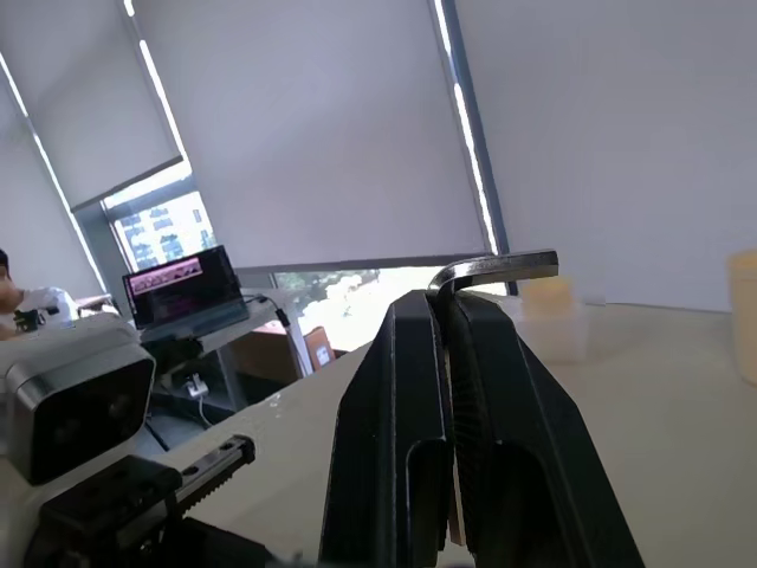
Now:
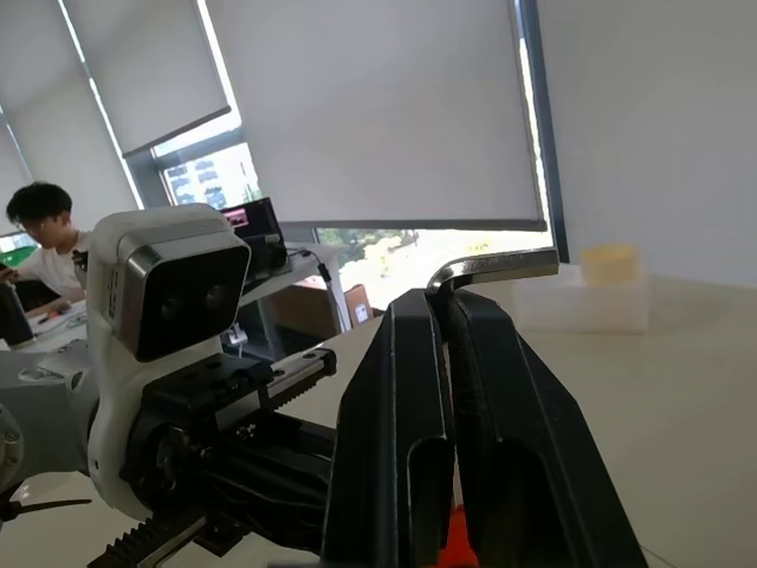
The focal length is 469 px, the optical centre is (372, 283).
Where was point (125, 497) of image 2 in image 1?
out of view
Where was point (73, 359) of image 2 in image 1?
out of view
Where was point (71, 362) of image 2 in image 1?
out of view
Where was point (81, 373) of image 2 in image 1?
out of view
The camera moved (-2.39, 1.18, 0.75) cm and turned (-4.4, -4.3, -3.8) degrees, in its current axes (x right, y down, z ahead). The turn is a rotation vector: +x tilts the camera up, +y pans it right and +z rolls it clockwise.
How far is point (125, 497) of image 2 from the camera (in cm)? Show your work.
Match in image 1: out of view, so can't triangulate
Depth by eye ≈ 15.7 cm
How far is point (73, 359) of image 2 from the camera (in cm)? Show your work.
Match in image 1: out of view, so can't triangulate
Depth by eye ≈ 20.7 cm
